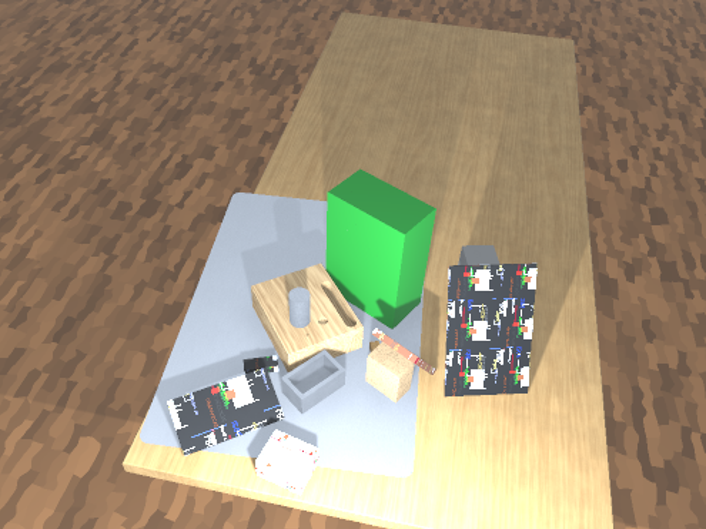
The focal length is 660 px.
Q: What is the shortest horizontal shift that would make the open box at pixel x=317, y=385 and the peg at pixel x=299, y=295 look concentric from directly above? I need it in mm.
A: 107
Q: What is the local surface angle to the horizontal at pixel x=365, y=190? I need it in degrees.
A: 0
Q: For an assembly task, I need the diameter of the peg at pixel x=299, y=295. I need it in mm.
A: 36
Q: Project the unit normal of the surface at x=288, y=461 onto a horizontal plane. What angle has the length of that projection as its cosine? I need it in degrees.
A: 90
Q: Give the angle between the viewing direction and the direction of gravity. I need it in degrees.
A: 45
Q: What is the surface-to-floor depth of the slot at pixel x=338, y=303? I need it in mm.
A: 21
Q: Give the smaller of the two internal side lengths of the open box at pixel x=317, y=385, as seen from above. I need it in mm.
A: 41
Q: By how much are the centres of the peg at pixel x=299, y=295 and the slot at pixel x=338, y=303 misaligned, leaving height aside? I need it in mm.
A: 79
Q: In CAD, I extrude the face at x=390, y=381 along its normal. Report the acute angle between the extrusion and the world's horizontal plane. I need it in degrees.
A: 1
